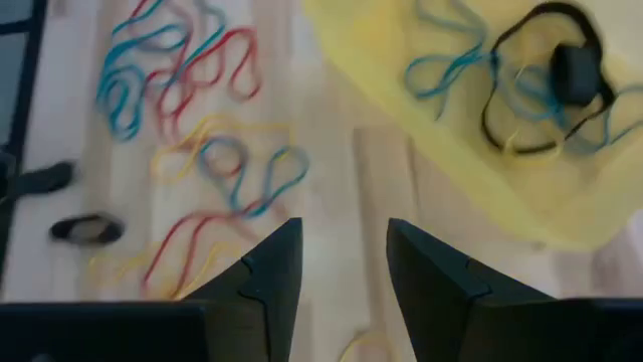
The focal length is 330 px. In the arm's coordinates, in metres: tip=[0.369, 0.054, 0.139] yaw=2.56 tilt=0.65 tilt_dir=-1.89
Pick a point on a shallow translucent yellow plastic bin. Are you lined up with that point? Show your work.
Shallow translucent yellow plastic bin: at (561, 201)
Spot straight below the gripper: (372, 254)
Gap right in the picture ≈ 0.138 m
Gap up in the picture ≈ 0.037 m
Picture right, in the arm's axes = (cos(yaw), sin(yaw)) = (cos(2.56), sin(2.56)) = (-0.836, 0.549)
Picture up, in the arm's axes = (-sin(yaw), cos(yaw)) = (-0.549, -0.836)
Move = gap right · picture right + gap up · picture up = 0.138 · (-0.836, 0.549) + 0.037 · (-0.549, -0.836) = (-0.136, 0.045) m
Target = tip + move = (0.369, 0.054) + (-0.136, 0.045) = (0.233, 0.099) m
Distance to move = √((-0.136)² + 0.045²) = 0.143 m
Lined up (within 0.02 m)? 0.143 ≥ 0.02, so no
